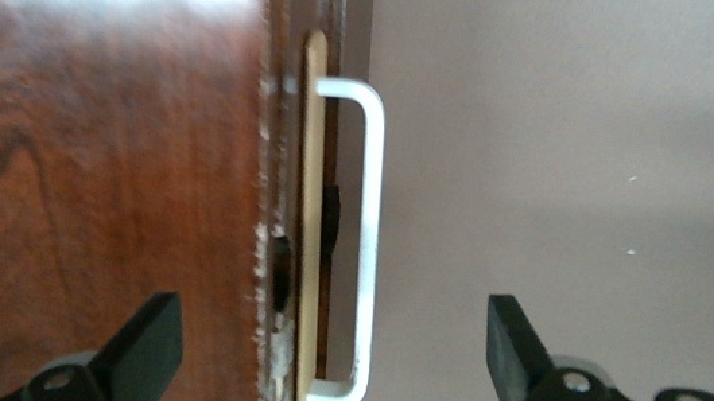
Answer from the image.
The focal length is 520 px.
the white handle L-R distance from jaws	Left: 9 mm.
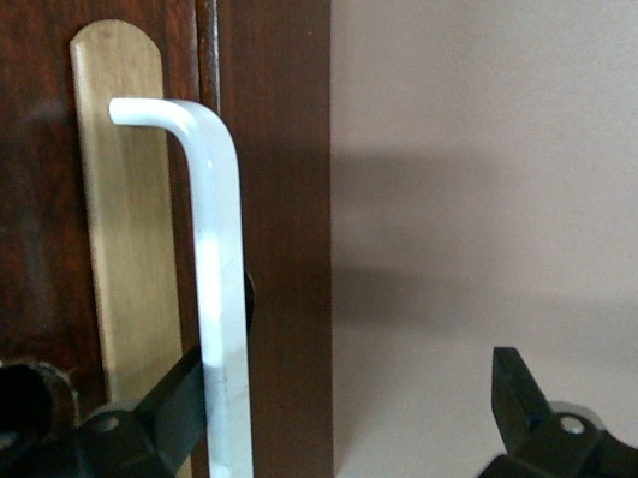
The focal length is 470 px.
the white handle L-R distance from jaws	Left: 36 mm.
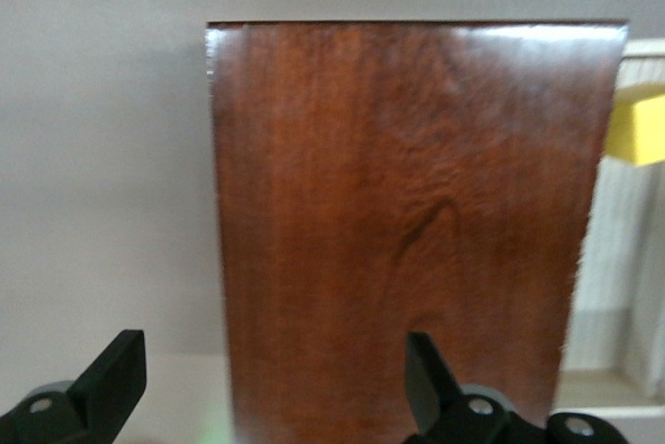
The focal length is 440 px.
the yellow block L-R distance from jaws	Right: 255 mm.
